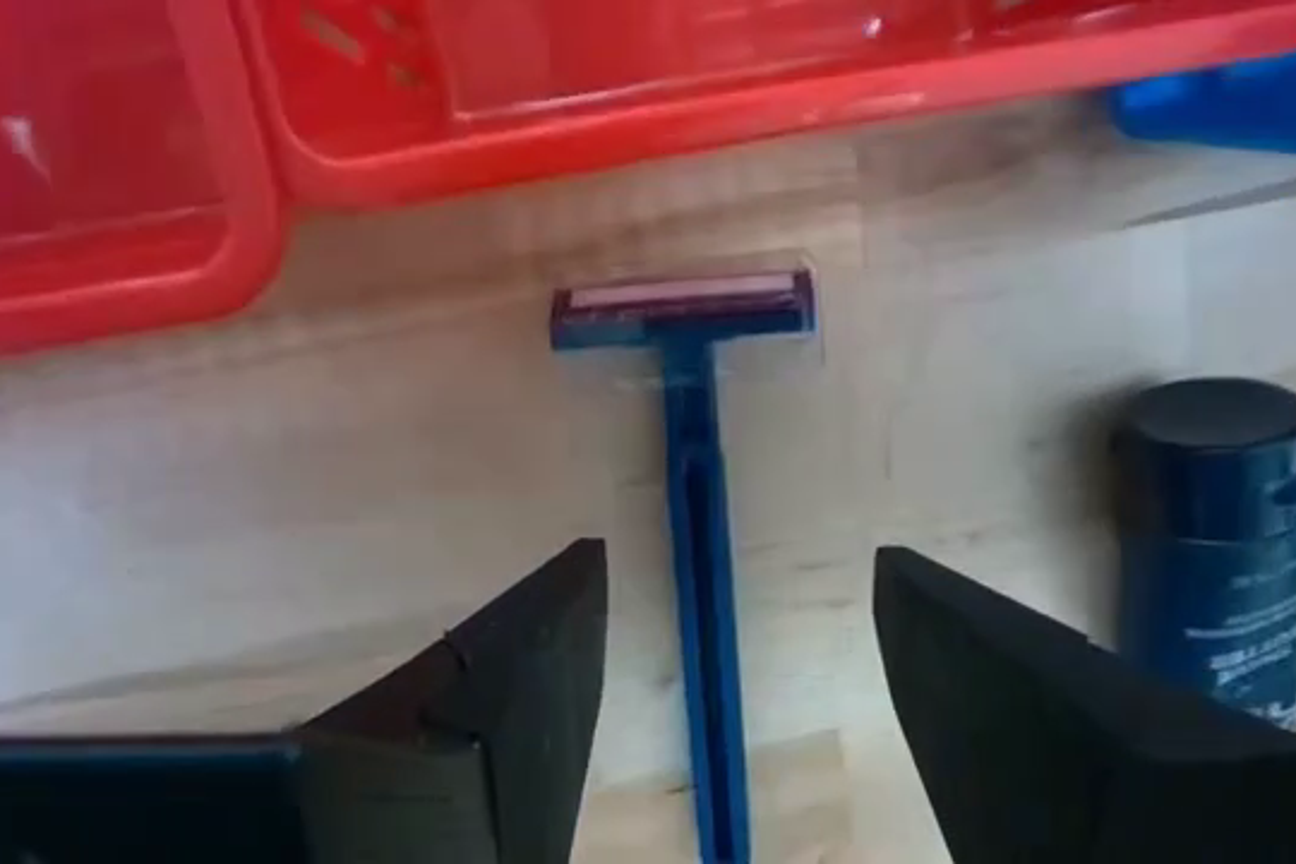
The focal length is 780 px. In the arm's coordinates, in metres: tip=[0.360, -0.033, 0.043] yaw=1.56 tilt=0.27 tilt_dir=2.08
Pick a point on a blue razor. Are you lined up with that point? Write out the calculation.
Blue razor: at (697, 519)
Going straight down, the gripper lands at: (689, 513)
Gap right in the picture ~ 0.001 m
Gap up in the picture ~ -0.001 m
Picture right, in the arm's axes = (cos(yaw), sin(yaw)) = (cos(1.56), sin(1.56)) = (0.011, 1.000)
Picture up, in the arm's axes = (-sin(yaw), cos(yaw)) = (-1.000, 0.011)
Move = gap right * picture right + gap up * picture up = 0.001 * (0.011, 1.000) + (-0.001) * (-1.000, 0.011) = (0.001, 0.001) m
Goal = tip + move = (0.360, -0.033) + (0.001, 0.001) = (0.361, -0.032) m
Distance to move = sqrt(0.001**2 + 0.001**2) = 0.001 m
Lined up (within 0.02 m)? 0.001 < 0.02, so yes
